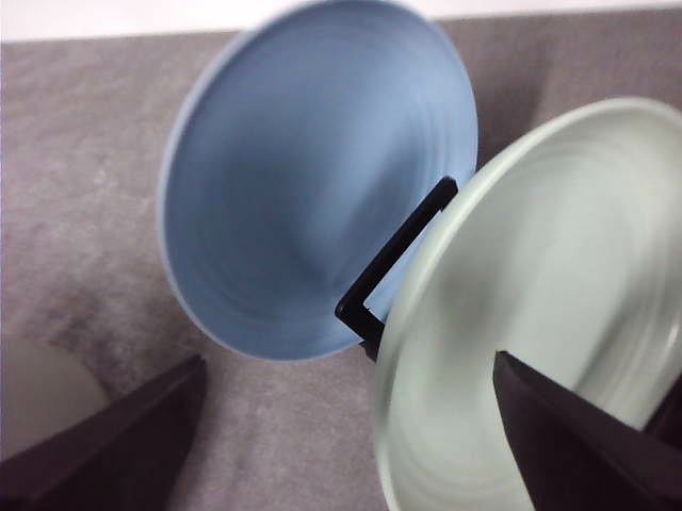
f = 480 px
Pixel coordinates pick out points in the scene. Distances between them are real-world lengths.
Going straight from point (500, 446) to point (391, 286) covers twelve centimetres.
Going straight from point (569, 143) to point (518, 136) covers twenty centimetres.
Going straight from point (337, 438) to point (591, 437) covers twenty-five centimetres.
